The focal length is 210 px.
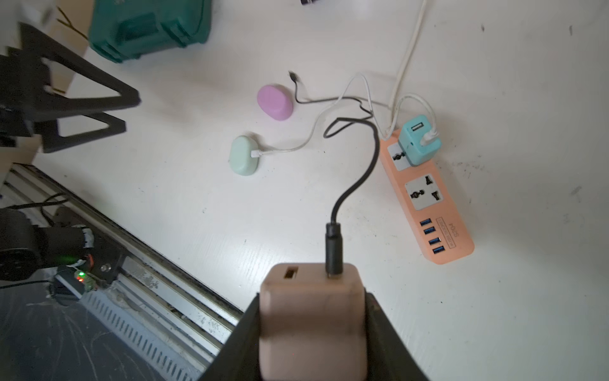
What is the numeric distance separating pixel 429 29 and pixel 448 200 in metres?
0.245

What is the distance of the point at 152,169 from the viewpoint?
0.402 metres

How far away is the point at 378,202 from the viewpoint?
29.6 centimetres

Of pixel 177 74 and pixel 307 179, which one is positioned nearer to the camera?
pixel 307 179

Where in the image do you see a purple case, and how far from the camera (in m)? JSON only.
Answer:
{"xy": [275, 102], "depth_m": 0.338}

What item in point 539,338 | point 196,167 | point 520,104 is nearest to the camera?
point 539,338

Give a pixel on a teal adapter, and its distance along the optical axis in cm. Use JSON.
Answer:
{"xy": [418, 142], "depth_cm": 22.2}

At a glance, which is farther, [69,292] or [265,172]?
[69,292]

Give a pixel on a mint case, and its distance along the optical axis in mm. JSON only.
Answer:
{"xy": [243, 155], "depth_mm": 340}

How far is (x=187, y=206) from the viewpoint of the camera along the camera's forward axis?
1.215 ft

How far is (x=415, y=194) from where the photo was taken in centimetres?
25.9

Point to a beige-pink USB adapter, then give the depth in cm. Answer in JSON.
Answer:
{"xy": [313, 322], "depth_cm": 7.4}

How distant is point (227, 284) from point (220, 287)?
0.013 metres

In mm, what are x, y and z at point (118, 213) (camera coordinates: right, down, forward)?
(-364, 48, 405)

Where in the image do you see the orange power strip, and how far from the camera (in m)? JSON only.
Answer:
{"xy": [428, 198], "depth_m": 0.256}

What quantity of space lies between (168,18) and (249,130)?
242 mm

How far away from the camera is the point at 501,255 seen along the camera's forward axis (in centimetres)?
25.6

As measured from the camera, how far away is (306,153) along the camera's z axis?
334mm

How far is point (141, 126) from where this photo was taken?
0.427 m

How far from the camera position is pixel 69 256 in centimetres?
36.9

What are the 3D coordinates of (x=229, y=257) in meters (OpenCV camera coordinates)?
(-0.127, 0.104, 0.337)

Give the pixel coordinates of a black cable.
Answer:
[362, 180]
